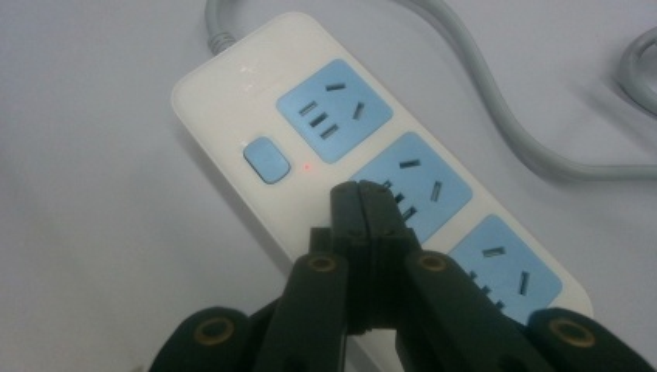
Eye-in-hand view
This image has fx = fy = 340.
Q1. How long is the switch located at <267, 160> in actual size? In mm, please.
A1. 18

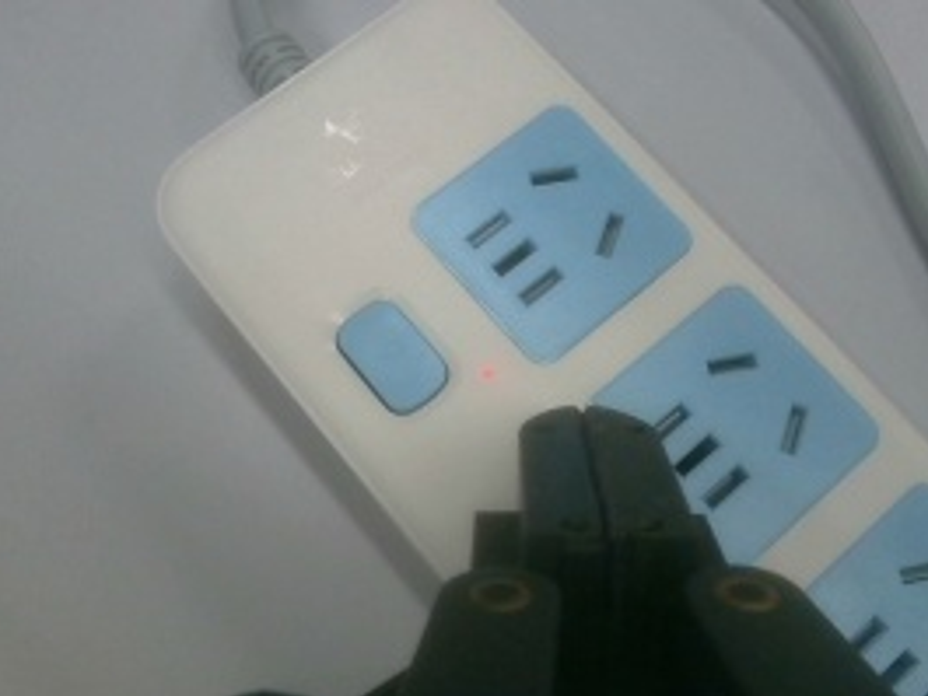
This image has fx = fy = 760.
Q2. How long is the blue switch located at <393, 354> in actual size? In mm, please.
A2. 18

